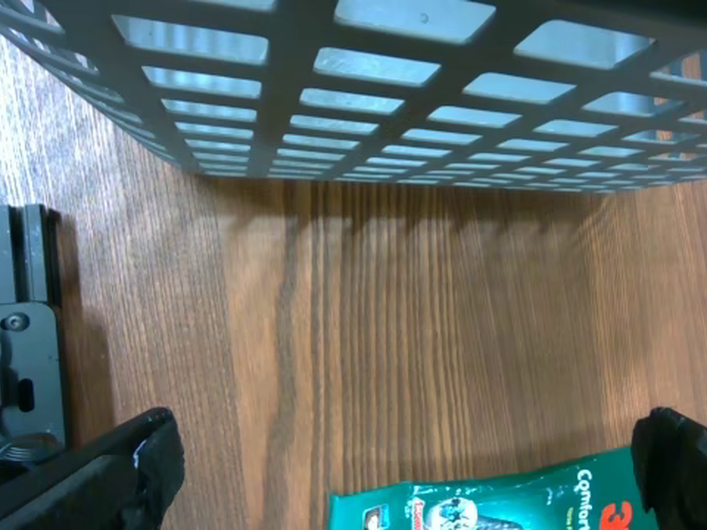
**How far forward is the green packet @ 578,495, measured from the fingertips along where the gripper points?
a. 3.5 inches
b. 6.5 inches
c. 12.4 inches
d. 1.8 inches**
b.

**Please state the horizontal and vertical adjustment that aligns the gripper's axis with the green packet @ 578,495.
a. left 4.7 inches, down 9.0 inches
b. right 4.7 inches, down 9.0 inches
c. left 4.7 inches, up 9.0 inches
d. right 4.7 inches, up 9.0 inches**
b.

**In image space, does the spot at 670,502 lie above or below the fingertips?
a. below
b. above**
a.

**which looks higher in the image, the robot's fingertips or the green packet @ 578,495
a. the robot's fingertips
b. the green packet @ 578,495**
a.

